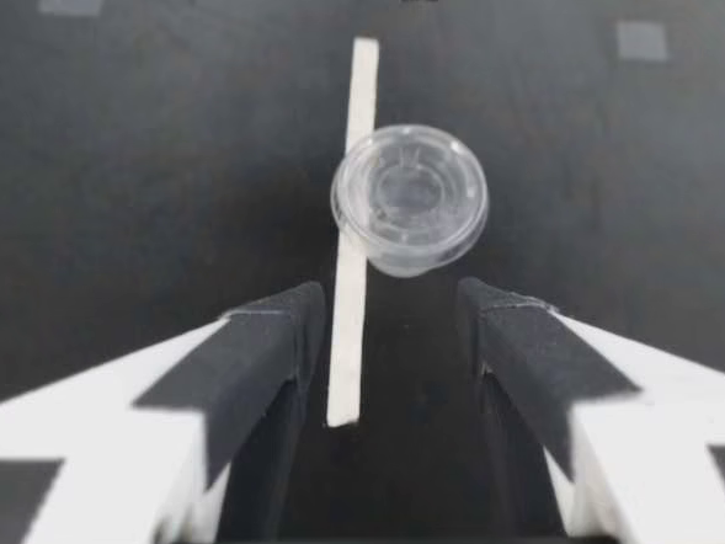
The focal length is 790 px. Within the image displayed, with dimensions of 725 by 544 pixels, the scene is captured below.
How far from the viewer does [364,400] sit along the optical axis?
228 millimetres

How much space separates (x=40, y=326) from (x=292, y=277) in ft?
0.247

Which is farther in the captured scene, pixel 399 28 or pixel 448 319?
pixel 399 28

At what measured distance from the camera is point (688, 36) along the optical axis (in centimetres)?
29.2

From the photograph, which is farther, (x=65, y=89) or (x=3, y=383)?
(x=65, y=89)

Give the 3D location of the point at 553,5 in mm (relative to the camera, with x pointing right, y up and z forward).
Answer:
(73, 102, 296)

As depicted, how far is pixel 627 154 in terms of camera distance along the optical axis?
268 millimetres

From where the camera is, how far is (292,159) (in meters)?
0.263

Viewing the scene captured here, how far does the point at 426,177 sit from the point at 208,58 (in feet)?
0.339

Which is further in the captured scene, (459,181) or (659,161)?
(659,161)

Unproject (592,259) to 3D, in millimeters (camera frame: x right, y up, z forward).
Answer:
(74, 4, 250)

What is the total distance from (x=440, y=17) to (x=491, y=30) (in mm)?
20

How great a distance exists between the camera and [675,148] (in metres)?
0.270

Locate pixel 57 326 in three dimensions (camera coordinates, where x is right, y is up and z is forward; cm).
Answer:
(-9.0, -1.6, 23.6)

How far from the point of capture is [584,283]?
0.246 meters

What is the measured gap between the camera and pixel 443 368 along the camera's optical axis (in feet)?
0.764

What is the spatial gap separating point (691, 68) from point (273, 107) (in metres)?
0.154

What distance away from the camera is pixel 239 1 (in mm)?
292

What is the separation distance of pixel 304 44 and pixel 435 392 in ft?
0.448

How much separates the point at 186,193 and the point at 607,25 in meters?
0.168

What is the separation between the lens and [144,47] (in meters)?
0.281
